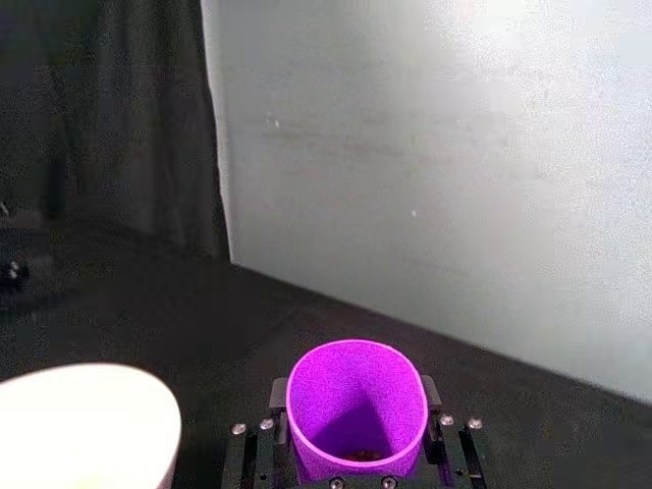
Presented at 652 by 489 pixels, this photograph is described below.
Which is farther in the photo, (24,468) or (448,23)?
(448,23)

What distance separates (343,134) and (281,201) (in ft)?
0.703

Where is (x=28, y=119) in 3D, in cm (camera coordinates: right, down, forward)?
(-53.2, -22.4, 71.0)

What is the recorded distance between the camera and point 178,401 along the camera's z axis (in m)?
0.329

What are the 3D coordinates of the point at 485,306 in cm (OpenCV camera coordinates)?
(27.6, 10.5, 69.0)

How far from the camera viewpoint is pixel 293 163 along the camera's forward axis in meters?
0.835

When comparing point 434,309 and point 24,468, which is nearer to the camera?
point 24,468

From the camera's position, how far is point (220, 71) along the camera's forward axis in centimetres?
88.1

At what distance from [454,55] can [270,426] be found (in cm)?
62.6

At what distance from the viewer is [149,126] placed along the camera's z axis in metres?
0.845

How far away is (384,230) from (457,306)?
19.0cm

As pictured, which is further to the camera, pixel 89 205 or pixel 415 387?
pixel 89 205

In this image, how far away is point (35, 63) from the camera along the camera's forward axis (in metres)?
0.698

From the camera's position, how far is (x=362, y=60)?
0.693m

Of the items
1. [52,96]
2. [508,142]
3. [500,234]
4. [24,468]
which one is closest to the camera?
[24,468]

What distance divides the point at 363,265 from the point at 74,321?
51.5 cm

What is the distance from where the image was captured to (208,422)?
0.309 metres

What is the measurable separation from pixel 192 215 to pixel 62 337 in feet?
1.764

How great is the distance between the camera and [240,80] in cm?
85.6

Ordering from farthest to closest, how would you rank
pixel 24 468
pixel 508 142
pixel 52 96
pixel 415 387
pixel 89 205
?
1. pixel 89 205
2. pixel 52 96
3. pixel 508 142
4. pixel 24 468
5. pixel 415 387

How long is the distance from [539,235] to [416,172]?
220 mm

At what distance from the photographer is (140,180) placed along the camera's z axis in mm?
865

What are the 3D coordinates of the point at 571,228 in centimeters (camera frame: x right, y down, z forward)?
(36.0, -2.4, 58.4)
